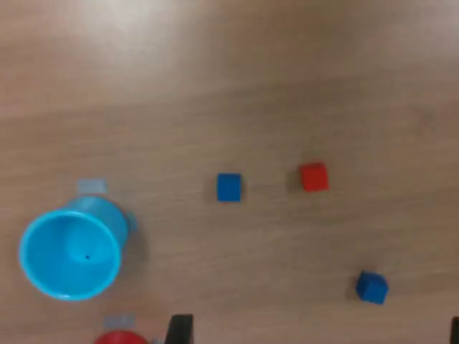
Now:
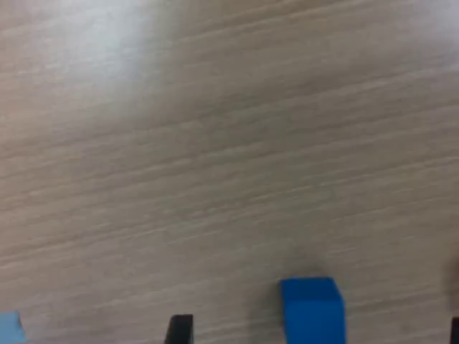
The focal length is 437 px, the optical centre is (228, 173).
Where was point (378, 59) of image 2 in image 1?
[266, 85]
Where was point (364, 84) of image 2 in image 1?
[260, 94]
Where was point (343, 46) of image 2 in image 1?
[252, 78]
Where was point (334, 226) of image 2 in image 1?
[243, 153]
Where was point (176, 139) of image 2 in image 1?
[179, 110]
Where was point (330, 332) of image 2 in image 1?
[234, 192]
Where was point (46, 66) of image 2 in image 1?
[126, 75]
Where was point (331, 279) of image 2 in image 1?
[240, 175]
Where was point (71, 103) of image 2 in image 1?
[135, 91]
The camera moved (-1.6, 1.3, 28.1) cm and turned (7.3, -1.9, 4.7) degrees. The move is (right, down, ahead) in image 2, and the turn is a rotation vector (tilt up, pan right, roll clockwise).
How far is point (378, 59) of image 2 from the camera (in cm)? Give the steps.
In image 1: (266, 85)
Lens distortion: small
Corrected for the turn = (266, 85) rotated by (-7.3, 1.9, -4.7) degrees = (275, 138)
Disparity in x = 275 - 378 = -103 px
Pixels from centre = 275 - 228 = 47 px
Depth = (focal length * move right - pixels from centre * move ahead) / disparity = (437 * (-1.6) - 47 * 28.1) / (-103) = (-699.2 - 1320.7) / (-103) = -2019.9 / (-103) = 19.6 cm
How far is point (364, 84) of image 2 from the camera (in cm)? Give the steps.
In image 1: (260, 94)
Lens distortion: small
Corrected for the turn = (260, 94) rotated by (-7.3, 1.9, -4.7) degrees = (270, 147)
Disparity in x = 270 - 364 = -94 px
Pixels from centre = 270 - 228 = 42 px
Depth = (focal length * move right - pixels from centre * move ahead) / disparity = (437 * (-1.6) - 42 * 28.1) / (-94) = (-699.2 - 1180.2) / (-94) = -1879.4 / (-94) = 20.0 cm
